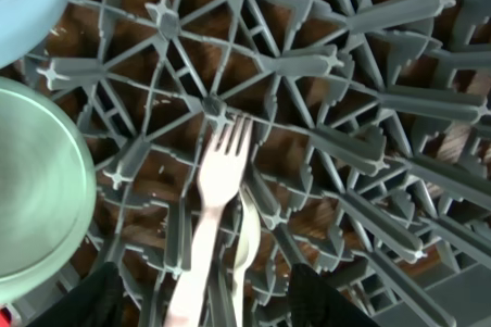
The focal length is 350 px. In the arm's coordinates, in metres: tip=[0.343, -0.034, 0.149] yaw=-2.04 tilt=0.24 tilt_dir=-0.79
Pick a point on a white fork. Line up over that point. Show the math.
White fork: at (222, 171)
Going straight down, the gripper lands at: (190, 159)
Offset right in the picture ~ 0.019 m
Offset up in the picture ~ -0.004 m
Picture right, in the arm's axes = (cos(yaw), sin(yaw)) = (cos(-2.04), sin(-2.04)) = (-0.452, -0.892)
Picture up, in the arm's axes = (-sin(yaw), cos(yaw)) = (0.892, -0.452)
Move = offset right * picture right + offset up * picture up = 0.019 * (-0.452, -0.892) + (-0.004) * (0.892, -0.452) = (-0.012, -0.015) m
Target = tip + move = (0.343, -0.034) + (-0.012, -0.015) = (0.331, -0.049) m
Distance to move = sqrt((-0.012)**2 + (-0.015)**2) = 0.019 m
Lined up to begin with (within 0.02 m)? 0.019 < 0.02, so yes
